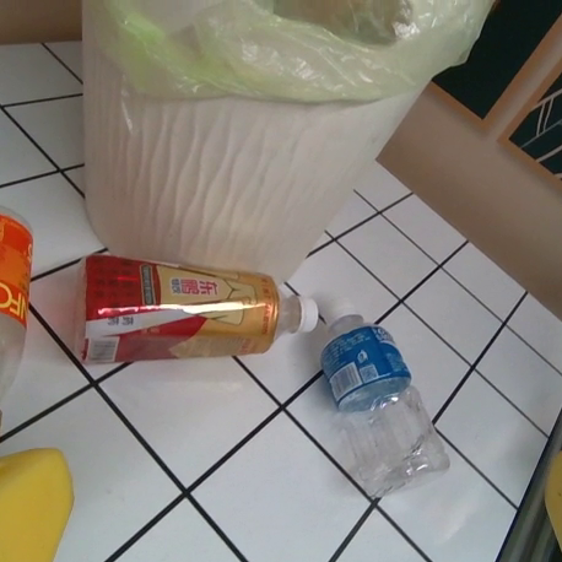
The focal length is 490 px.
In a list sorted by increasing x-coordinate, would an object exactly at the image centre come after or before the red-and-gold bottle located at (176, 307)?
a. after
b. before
a. after
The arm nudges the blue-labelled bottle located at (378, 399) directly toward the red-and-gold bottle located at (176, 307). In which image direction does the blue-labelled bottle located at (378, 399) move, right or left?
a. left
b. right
a. left
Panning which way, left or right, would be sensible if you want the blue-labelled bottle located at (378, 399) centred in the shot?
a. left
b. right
b. right
